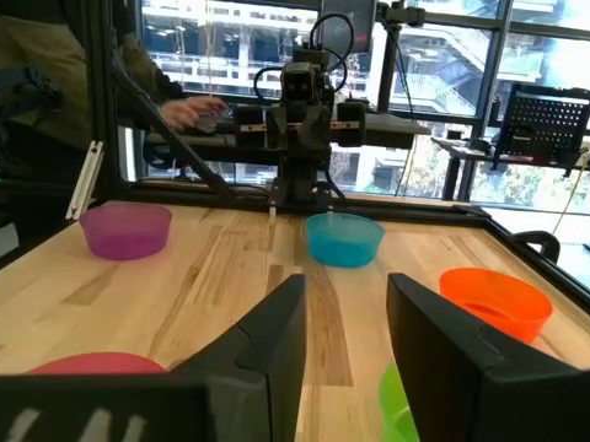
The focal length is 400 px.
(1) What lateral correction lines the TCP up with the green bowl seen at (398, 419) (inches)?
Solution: Right by 2.2 inches.
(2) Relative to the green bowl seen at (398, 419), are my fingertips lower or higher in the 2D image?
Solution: Higher.
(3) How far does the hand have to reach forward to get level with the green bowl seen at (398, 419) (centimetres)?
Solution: 14.2 centimetres.
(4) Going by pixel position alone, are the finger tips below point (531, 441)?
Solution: No.
